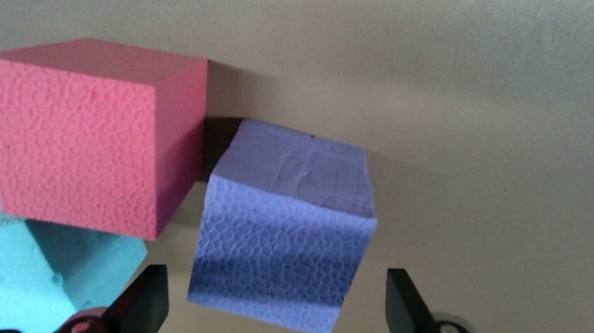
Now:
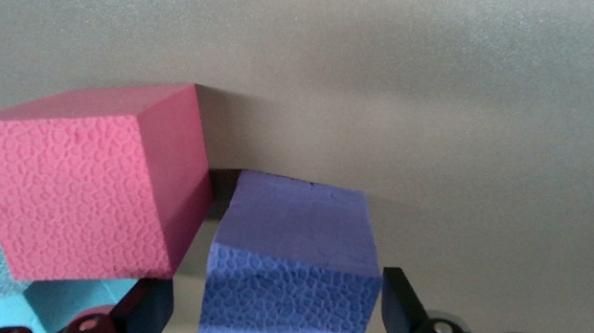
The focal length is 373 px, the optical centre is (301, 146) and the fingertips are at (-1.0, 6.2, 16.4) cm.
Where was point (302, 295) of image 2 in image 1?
[297, 232]
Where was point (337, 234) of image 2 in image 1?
[334, 181]
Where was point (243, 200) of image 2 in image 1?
[243, 143]
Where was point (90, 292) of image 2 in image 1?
[88, 233]
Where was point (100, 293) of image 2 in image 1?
[99, 234]
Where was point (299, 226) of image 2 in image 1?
[297, 170]
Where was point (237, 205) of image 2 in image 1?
[236, 146]
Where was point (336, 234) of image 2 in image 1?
[334, 181]
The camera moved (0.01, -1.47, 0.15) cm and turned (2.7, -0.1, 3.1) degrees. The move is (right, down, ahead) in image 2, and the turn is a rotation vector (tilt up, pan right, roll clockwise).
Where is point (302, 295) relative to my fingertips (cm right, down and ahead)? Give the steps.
In image 1: (297, 232)
Lens distortion: small
Without the rotation = (297, 232) rotated by (-2.7, 0.1, -3.1) degrees = (303, 251)
Shift in y = 251 - 295 = -44 px
Pixels from centre = 251 - 146 = 105 px
Depth = (focal length * move down - pixels from centre * move ahead) / shift = (373 * (-1.47) - 105 * 0.15) / (-44) = (-548.31 - 15.75) / (-44) = -564.06 / (-44) = 12.8 cm
Right of the camera = (x - centre x) * depth / focal length = (302 - 301) * 12.8 / 373 = 0.0 cm
Down from the camera = (y - centre y) * depth / focal length = (295 - 146) * 12.8 / 373 = 5.1 cm
Offset = (right, down, depth) - fingertips = (0.0, 5.1, 12.8) - (-1.0, 6.2, 16.4) = (1.0, -1.1, -3.6) cm
Between the fingers? maybe
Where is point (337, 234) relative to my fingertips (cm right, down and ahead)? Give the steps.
In image 1: (334, 181)
Lens distortion: small
Without the rotation = (334, 181) rotated by (-2.7, 0.1, -3.1) degrees = (337, 197)
Shift in y = 197 - 234 = -37 px
Pixels from centre = 197 - 146 = 51 px
Depth = (focal length * move down - pixels from centre * move ahead) / shift = (373 * (-1.47) - 51 * 0.15) / (-37) = (-548.31 - 7.65) / (-37) = -555.96 / (-37) = 15.0 cm
Right of the camera = (x - centre x) * depth / focal length = (337 - 301) * 15.0 / 373 = 1.4 cm
Down from the camera = (y - centre y) * depth / focal length = (234 - 146) * 15.0 / 373 = 3.5 cm
Offset = (right, down, depth) - fingertips = (1.4, 3.5, 15.0) - (-1.0, 6.2, 16.4) = (2.4, -2.7, -1.4) cm
Between the fingers? no
